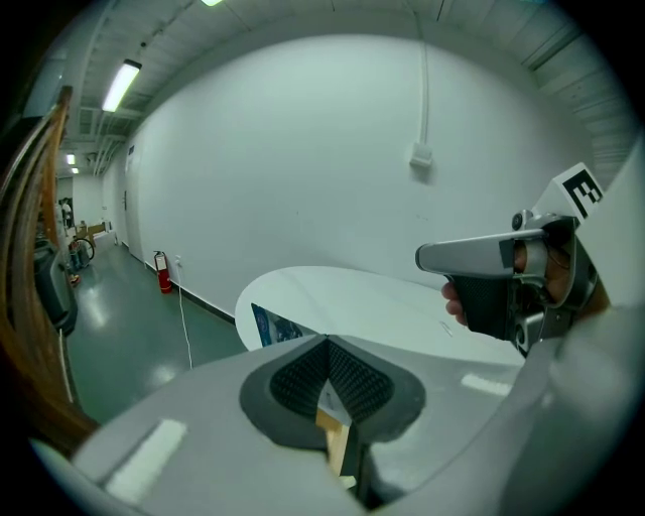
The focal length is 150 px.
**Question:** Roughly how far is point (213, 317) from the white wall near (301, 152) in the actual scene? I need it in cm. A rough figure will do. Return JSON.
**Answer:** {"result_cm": 142}

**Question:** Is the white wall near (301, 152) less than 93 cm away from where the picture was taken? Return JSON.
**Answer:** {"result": true}

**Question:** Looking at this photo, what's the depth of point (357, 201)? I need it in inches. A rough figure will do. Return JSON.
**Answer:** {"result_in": 25}

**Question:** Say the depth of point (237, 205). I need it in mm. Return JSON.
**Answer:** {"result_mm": 788}

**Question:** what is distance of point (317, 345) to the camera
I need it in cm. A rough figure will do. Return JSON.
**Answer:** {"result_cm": 10}

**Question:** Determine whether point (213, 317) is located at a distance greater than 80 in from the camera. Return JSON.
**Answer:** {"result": false}

